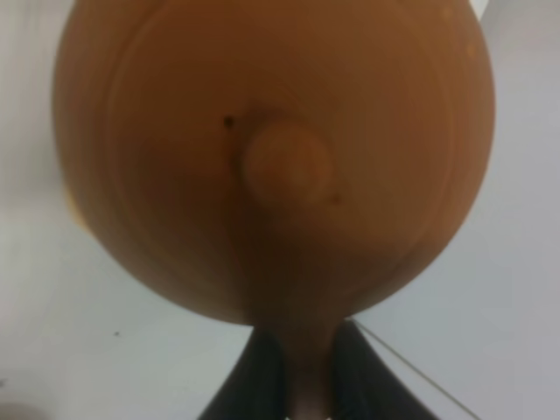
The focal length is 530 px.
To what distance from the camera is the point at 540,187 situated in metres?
0.432

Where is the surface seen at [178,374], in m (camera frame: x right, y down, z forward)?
(-0.067, 0.109, 0.357)

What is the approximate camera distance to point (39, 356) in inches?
9.71

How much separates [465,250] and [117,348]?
1.074ft

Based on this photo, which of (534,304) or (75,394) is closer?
(75,394)

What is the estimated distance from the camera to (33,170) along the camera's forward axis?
192mm

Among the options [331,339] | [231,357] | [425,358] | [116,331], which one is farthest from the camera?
[425,358]

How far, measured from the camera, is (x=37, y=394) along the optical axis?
0.851ft

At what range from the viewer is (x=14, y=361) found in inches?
9.30

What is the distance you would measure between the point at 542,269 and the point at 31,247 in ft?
1.303

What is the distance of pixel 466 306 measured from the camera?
0.497 metres

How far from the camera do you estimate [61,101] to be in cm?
17.5

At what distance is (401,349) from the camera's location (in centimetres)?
55.5

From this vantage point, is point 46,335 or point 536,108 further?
point 536,108

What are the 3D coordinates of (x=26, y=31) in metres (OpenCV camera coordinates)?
(-0.077, -0.056, 0.163)

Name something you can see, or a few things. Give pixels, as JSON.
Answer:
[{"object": "teapot", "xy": [271, 157]}]

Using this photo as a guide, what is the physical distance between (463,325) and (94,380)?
34.9 centimetres

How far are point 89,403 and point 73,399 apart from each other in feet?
0.051
